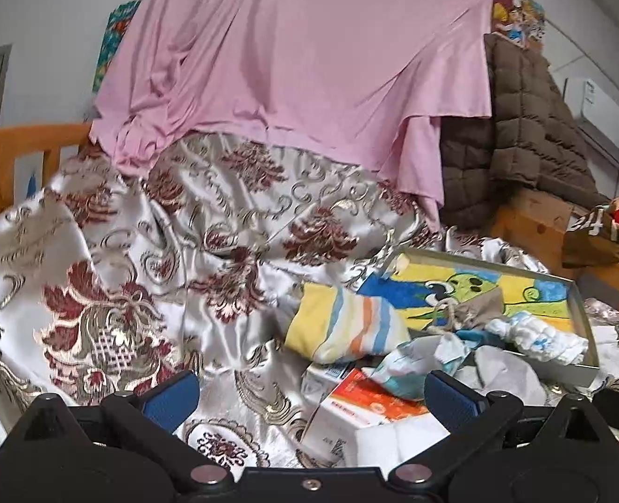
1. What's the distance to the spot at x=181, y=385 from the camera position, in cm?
around 11.7 cm
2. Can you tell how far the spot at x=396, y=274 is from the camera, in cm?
around 61.1 cm
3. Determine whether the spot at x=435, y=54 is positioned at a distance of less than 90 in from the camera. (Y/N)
Y
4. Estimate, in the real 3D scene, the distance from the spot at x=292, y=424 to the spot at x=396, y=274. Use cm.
around 40.1 cm
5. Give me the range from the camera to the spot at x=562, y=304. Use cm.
around 49.0 cm
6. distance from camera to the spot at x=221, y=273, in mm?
around 506 mm
